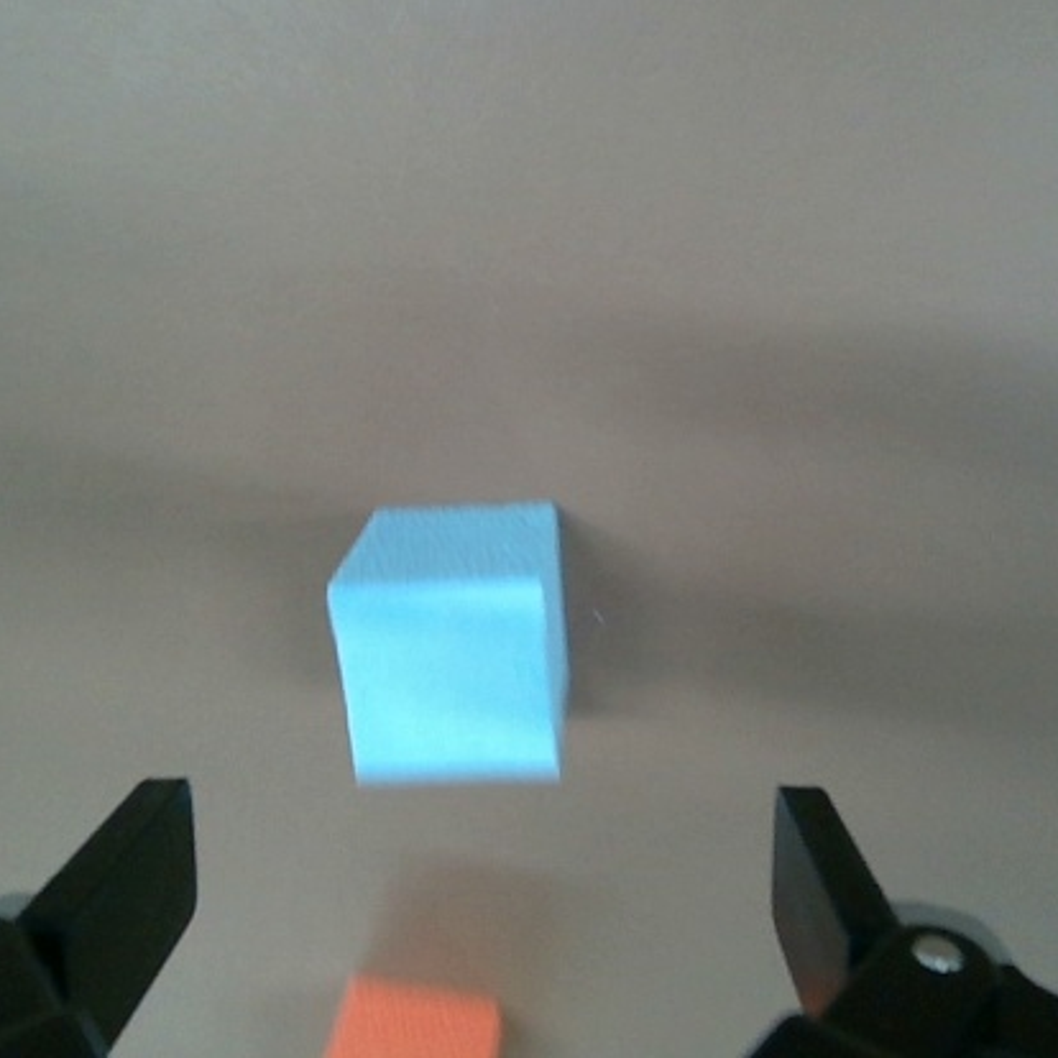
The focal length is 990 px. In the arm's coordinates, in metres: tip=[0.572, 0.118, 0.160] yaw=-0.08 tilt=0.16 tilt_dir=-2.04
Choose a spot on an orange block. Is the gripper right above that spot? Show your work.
Orange block: pixel (420, 1018)
Going straight down, the gripper lands at: (535, 583)
Offset right in the image ~ -0.052 m
Offset up in the image ~ -0.212 m
Image right, in the arm's axes = (cos(yaw), sin(yaw)) = (cos(-0.08), sin(-0.08)) = (0.997, -0.080)
Image up, in the arm's axes = (-sin(yaw), cos(yaw)) = (0.080, 0.997)
Move = offset right * image right + offset up * image up = -0.052 * (0.997, -0.080) + (-0.212) * (0.080, 0.997) = (-0.069, -0.207) m
Goal = tip + move = (0.572, 0.118) + (-0.069, -0.207) = (0.503, -0.089) m
Length of the move = sqrt((-0.069)**2 + (-0.207)**2) = 0.218 m
Lined up (within 0.02 m)? 0.218 >= 0.02, so no
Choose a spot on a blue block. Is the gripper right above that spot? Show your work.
Blue block: pixel (456, 642)
Going straight down, the gripper lands at: (535, 583)
Offset right in the image ~ -0.020 m
Offset up in the image ~ -0.015 m
Image right, in the arm's axes = (cos(yaw), sin(yaw)) = (cos(-0.08), sin(-0.08)) = (0.997, -0.080)
Image up, in the arm's axes = (-sin(yaw), cos(yaw)) = (0.080, 0.997)
Move = offset right * image right + offset up * image up = -0.020 * (0.997, -0.080) + (-0.015) * (0.080, 0.997) = (-0.021, -0.013) m
Goal = tip + move = (0.572, 0.118) + (-0.021, -0.013) = (0.551, 0.105) m
Length of the move = sqrt((-0.021)**2 + (-0.013)**2) = 0.025 m
Lined up (within 0.02 m)? 0.025 >= 0.02, so no
